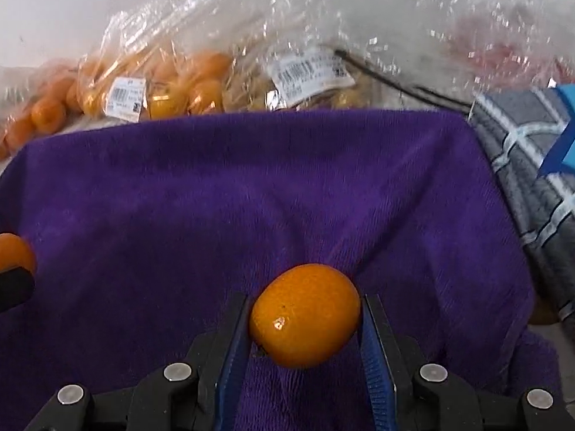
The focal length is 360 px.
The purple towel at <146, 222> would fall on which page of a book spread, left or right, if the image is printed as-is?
Left
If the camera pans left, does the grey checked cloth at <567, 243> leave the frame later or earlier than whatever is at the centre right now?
Earlier
